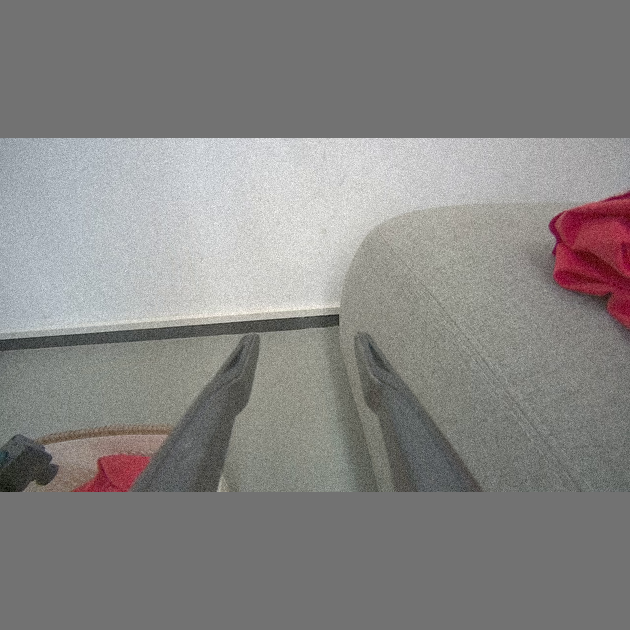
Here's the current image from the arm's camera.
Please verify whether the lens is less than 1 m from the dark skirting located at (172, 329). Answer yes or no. yes
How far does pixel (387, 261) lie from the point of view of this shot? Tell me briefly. It's 0.267 m away.
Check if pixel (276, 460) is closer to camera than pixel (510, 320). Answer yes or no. no
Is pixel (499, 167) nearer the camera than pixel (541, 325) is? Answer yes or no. no
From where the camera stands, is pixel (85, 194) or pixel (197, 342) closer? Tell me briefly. Pixel (85, 194) is closest.
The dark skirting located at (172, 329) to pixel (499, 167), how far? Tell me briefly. Around 0.775 m, point to point.
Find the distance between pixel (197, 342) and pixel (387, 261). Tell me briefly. Roughly 0.518 m in a straight line.
